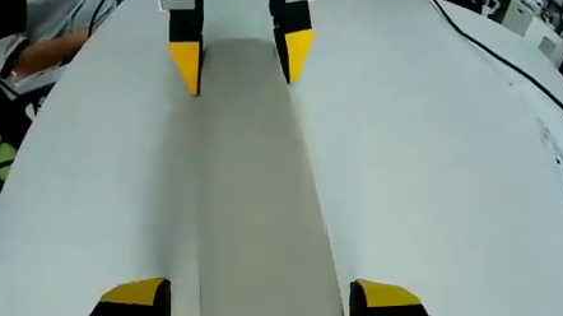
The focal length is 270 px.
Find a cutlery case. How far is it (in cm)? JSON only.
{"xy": [252, 240], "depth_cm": 10.4}
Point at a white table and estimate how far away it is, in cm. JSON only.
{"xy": [456, 215], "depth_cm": 14.3}
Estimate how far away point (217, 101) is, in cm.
15.4
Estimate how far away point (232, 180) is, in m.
0.121
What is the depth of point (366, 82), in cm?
21.6
